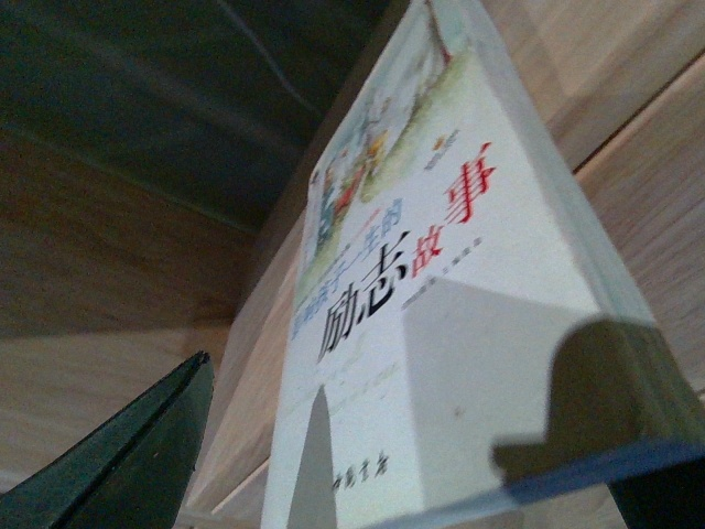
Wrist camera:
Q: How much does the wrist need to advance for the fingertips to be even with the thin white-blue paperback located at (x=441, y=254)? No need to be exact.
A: About 2 cm, forward only.
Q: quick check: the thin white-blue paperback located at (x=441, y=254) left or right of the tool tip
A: Right, no doubt.
